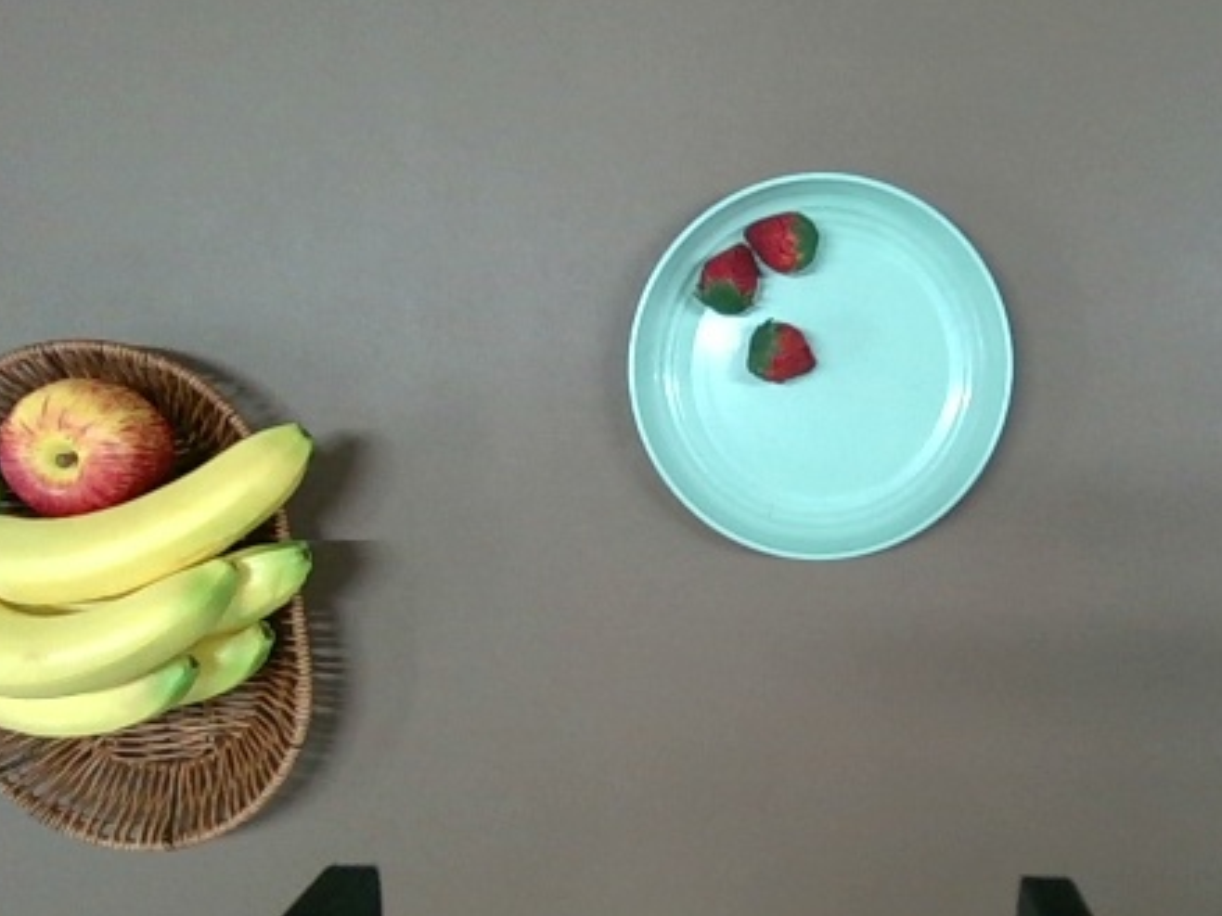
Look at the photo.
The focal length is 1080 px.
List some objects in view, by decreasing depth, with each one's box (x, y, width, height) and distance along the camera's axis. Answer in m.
turquoise plate: [629, 173, 384, 387]; 0.578 m
red strawberry: [746, 320, 70, 64]; 0.558 m
yellow banana: [181, 621, 95, 83]; 0.557 m
red strawberry: [743, 212, 75, 64]; 0.545 m
red strawberry: [696, 242, 64, 73]; 0.545 m
yellow banana: [58, 537, 254, 98]; 0.542 m

